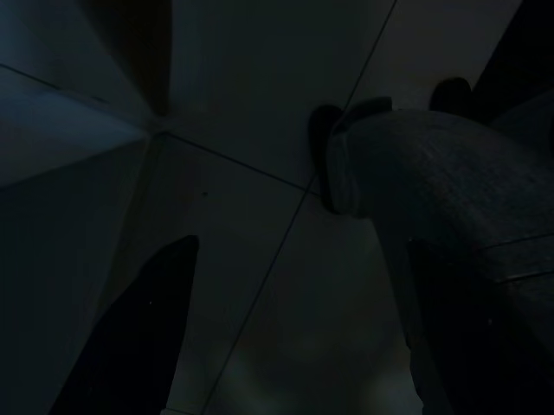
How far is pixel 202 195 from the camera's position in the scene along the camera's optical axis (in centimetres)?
59.9

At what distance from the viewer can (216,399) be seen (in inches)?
28.15

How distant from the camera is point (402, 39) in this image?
0.538 metres

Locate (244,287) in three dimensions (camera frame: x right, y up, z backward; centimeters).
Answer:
(-6.1, -15.4, -65.6)

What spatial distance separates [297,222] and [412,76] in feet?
1.003

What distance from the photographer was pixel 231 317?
672mm

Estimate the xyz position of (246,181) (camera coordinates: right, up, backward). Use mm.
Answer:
(-53, 42, -597)

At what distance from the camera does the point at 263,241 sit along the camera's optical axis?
24.89 inches

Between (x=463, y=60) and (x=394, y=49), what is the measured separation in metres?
0.116

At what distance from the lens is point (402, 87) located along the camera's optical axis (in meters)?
0.560

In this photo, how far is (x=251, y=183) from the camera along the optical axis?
599 millimetres

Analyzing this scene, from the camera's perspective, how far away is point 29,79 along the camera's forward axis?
51.8 centimetres

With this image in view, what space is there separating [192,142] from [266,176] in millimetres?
135

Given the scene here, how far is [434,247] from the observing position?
0.102m

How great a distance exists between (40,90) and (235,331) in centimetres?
53.1

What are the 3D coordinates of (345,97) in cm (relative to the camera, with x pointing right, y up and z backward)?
(11.1, 17.7, -56.0)

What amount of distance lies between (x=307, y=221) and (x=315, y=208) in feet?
0.090

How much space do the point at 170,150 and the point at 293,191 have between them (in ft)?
0.710
